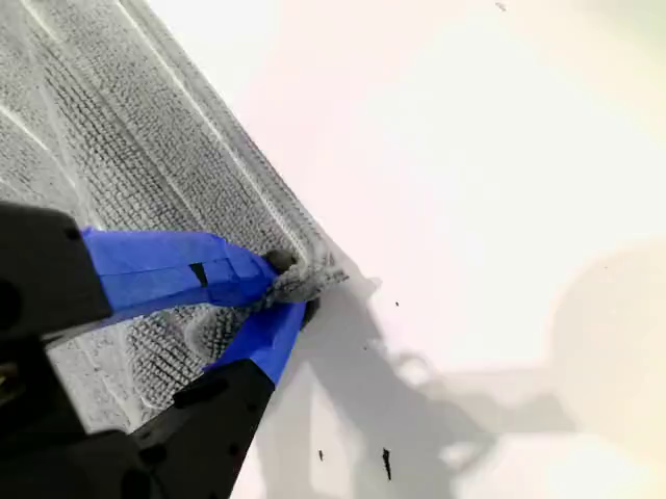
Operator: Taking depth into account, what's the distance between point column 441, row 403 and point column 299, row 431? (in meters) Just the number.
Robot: 0.052
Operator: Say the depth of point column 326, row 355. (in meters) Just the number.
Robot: 0.141
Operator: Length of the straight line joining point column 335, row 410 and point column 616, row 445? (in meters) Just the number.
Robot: 0.075
